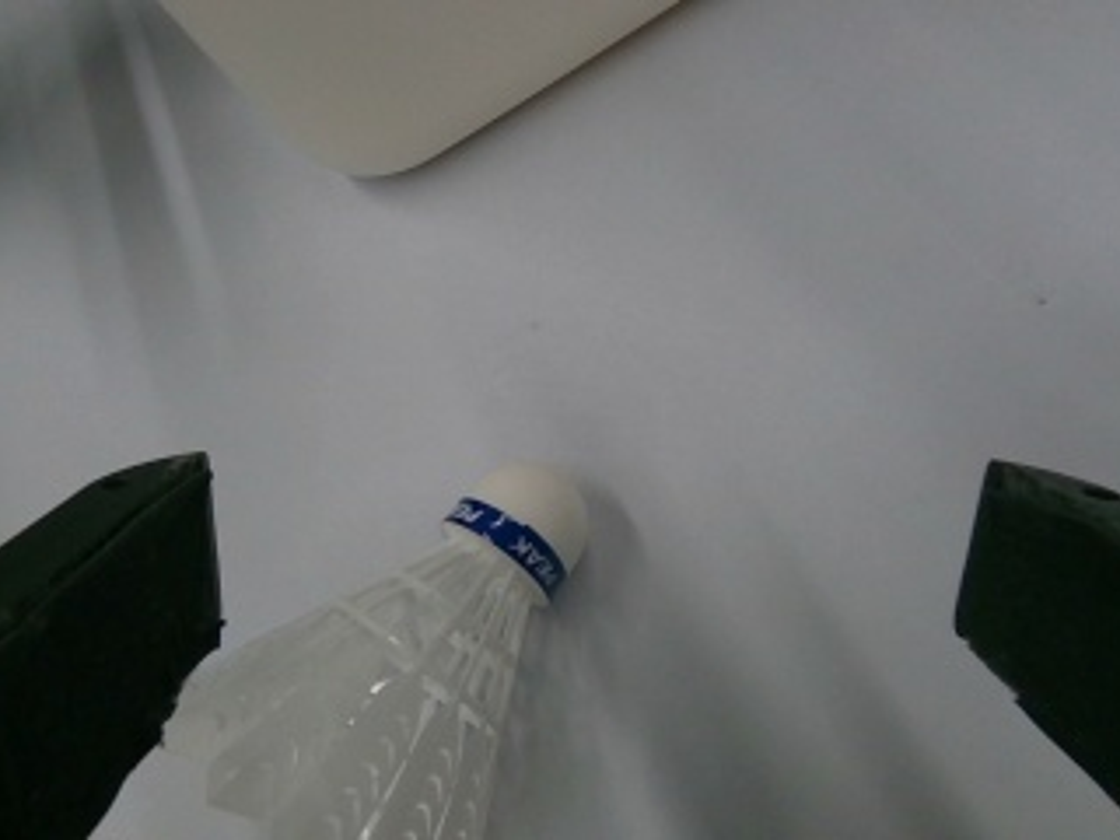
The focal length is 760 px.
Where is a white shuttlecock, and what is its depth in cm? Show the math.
Location: (337, 726)
Opposite edges: (357, 596), (488, 787)
Apparent size = √((488 − 357)² + (787 − 596)²) = 232 px
Actual size ≈ 3.9 cm
Depth = focal length × actual size ÷ apparent size = 760 × 3.9 ÷ 232 = 12.8 cm
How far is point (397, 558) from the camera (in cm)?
17.3
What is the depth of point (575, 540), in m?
0.146
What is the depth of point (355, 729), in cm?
11.8
